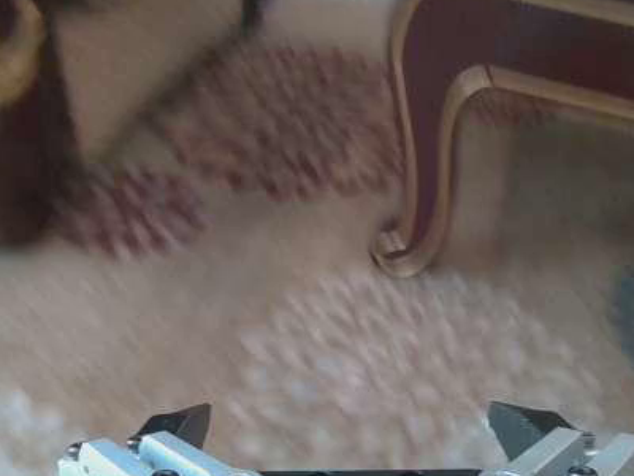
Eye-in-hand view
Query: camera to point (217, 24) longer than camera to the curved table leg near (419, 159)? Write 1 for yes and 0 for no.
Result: 1
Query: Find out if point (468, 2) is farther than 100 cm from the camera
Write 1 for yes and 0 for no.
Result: 0
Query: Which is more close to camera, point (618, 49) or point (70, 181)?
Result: Point (618, 49).
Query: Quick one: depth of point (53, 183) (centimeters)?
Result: Approx. 83.8 cm.
